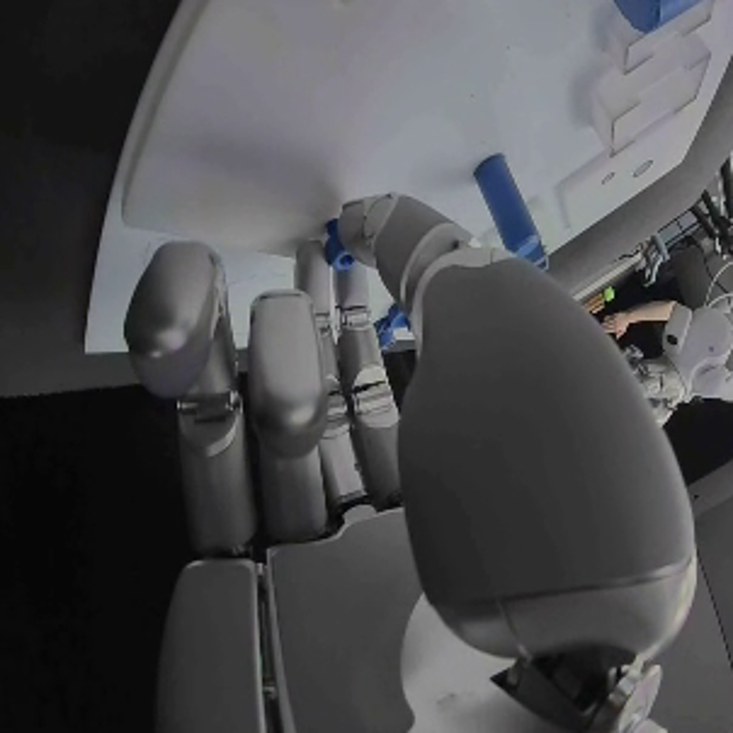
> Using depth, how far is pixel x=661, y=146 from pixel x=705, y=476?
around 3339 mm
> Using depth, how far is pixel x=384, y=100 from pixel x=450, y=59?
around 24 mm
> Using depth, how far is pixel x=309, y=217 from pixel x=646, y=166?
around 290 mm
